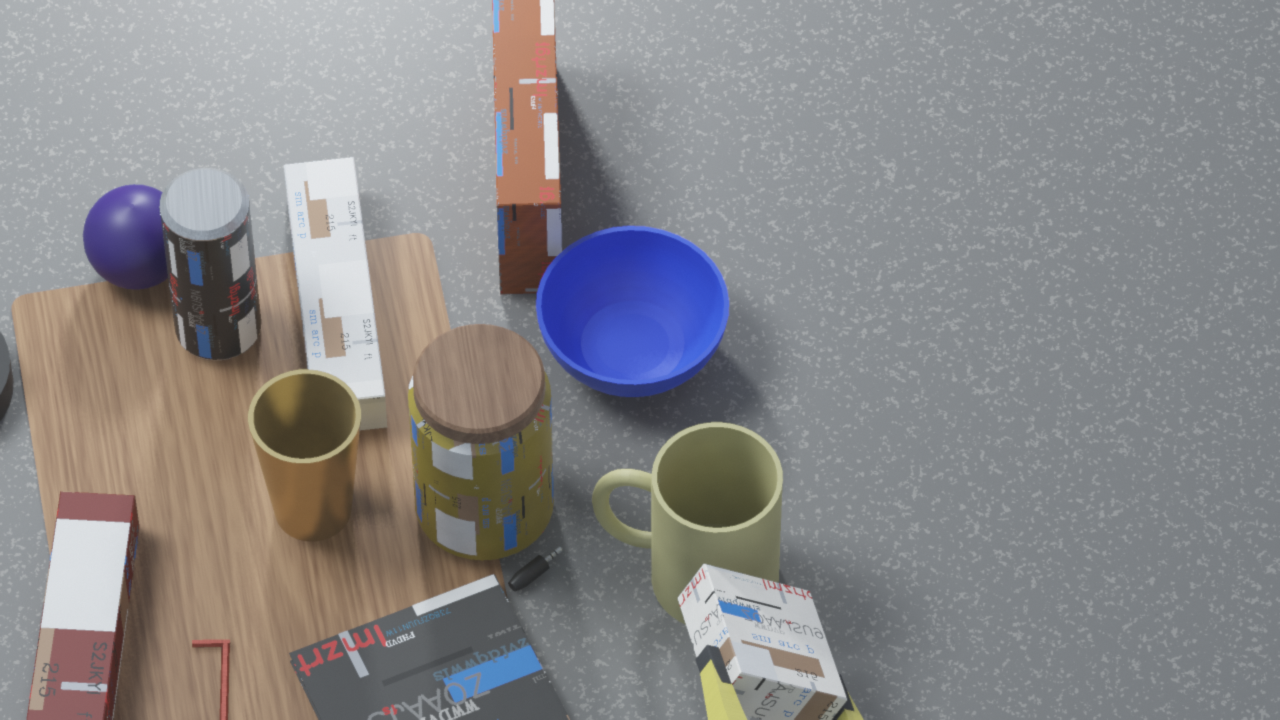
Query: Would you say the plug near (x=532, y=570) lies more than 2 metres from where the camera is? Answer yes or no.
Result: Yes.
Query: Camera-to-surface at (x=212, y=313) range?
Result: About 3.27 metres.
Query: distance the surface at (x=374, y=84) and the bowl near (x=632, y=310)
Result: About 0.24 metres.
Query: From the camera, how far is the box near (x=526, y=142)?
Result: About 3.30 metres.
